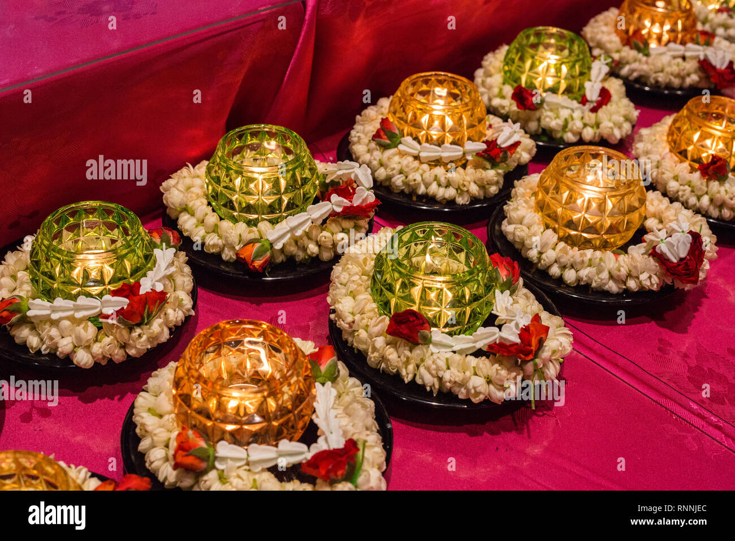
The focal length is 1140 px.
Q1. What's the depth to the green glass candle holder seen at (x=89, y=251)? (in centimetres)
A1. approximately 84.6 cm

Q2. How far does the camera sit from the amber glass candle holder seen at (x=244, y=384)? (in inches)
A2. approximately 31.3 in

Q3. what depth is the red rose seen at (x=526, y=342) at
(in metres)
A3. approximately 0.823 m

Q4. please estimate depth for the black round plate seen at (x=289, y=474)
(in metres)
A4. approximately 0.770 m

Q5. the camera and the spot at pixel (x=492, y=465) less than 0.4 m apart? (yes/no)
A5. no

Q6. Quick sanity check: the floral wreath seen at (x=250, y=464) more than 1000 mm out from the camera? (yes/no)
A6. no

